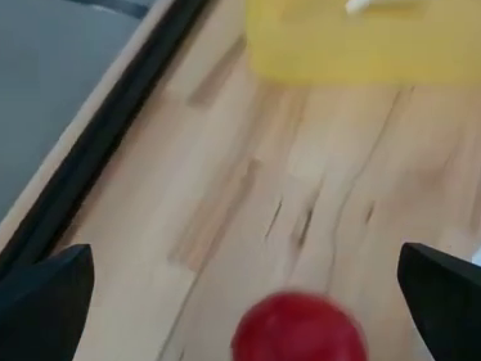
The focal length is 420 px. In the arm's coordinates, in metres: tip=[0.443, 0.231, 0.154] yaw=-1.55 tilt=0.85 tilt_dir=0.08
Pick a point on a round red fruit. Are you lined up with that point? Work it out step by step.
Round red fruit: pixel (299, 352)
Going straight down, the gripper lands at: (246, 336)
Error right in the picture: about 0.024 m
Error up in the picture: about -0.008 m
Picture right, in the arm's axes = (cos(yaw), sin(yaw)) = (cos(-1.55), sin(-1.55)) = (0.021, -1.000)
Picture up, in the arm's axes = (-sin(yaw), cos(yaw)) = (1.000, 0.021)
Move = error right * picture right + error up * picture up = 0.024 * (0.021, -1.000) + (-0.008) * (1.000, 0.021) = (-0.007, -0.024) m
Goal = tip + move = (0.443, 0.231) + (-0.007, -0.024) = (0.436, 0.207) m
Distance to move = sqrt((-0.007)^2 + (-0.024)^2) = 0.025 m
Lined up (within 0.02 m)? 0.025 >= 0.02, so no
